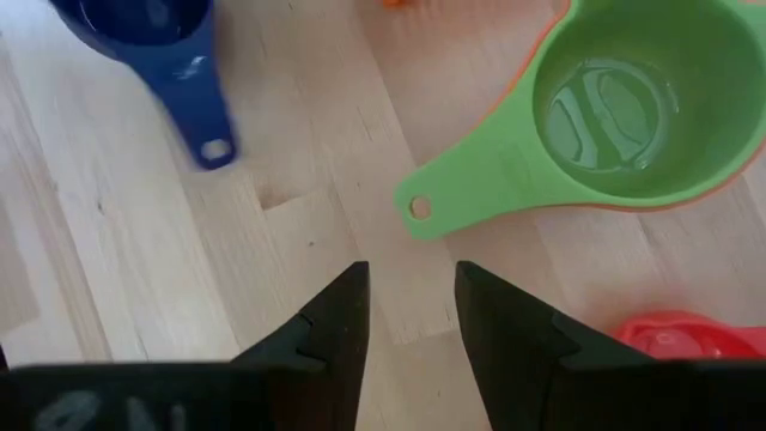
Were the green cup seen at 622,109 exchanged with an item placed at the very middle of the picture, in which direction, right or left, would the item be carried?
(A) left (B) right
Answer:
(B)
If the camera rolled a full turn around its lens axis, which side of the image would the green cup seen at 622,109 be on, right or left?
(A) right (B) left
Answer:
(A)
